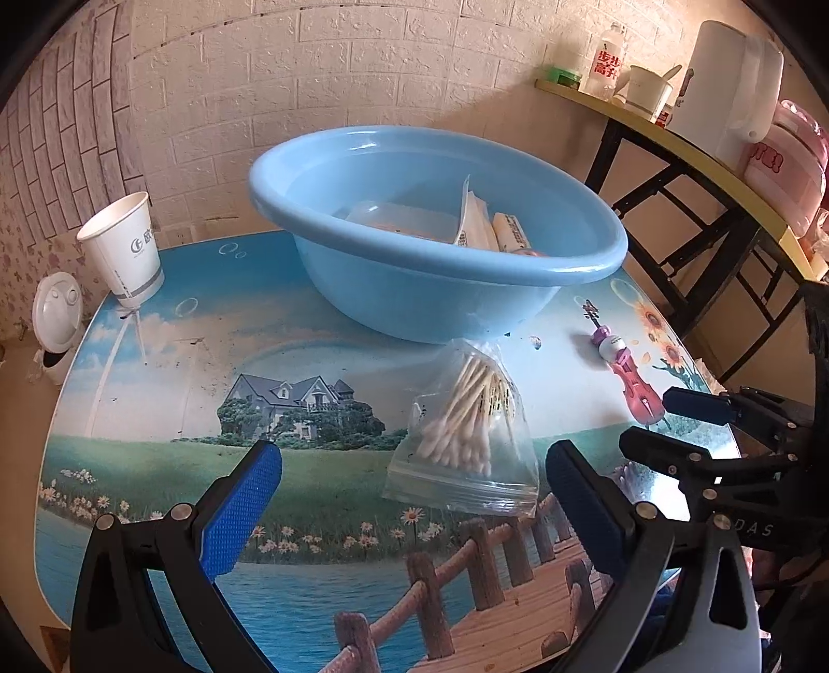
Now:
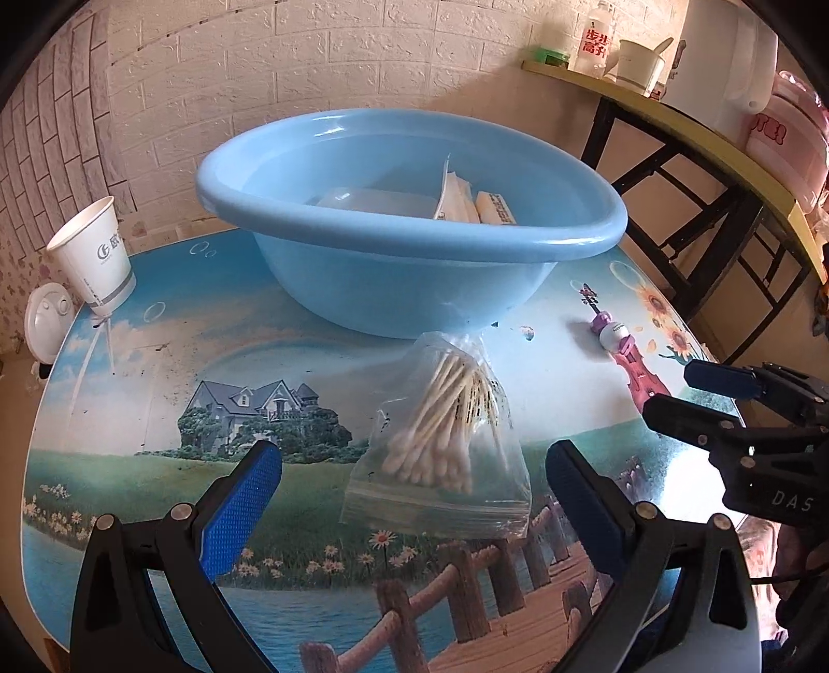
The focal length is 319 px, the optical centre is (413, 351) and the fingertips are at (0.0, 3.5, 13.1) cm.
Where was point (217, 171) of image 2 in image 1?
[267, 178]
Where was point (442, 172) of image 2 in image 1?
[462, 191]
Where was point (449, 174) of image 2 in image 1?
[468, 194]
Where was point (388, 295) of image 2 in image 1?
[424, 305]
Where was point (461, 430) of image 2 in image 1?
[483, 421]
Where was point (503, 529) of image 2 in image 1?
[516, 508]
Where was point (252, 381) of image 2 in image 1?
[290, 376]
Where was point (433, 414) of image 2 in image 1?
[460, 407]
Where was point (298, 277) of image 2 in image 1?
[337, 283]
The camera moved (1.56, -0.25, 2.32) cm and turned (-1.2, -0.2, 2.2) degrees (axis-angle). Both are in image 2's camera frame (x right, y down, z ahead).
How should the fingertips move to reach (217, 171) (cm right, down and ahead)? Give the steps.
Match in image 1: (267, 178)
Lens distortion: too large to triangulate
Depth ≈ 11.9 cm
Right of the camera ≈ -9.9 cm
Down from the camera ≈ -9.0 cm
Offset = (right, down, depth) − fingertips = (-9.9, -9.0, 11.9) − (0.0, 3.5, 13.1) = (-9.9, -12.5, -1.2) cm
Would the fingertips close on that exact spot? no
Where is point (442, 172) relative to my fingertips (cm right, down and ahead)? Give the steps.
Match in image 1: (462, 191)
Lens distortion: too large to triangulate
Depth ≈ 26.1 cm
Right of the camera ≈ 2.6 cm
Down from the camera ≈ -16.5 cm
Offset = (right, down, depth) − fingertips = (2.6, -16.5, 26.1) − (0.0, 3.5, 13.1) = (2.6, -20.0, 13.0) cm
Would the fingertips close on that exact spot? no
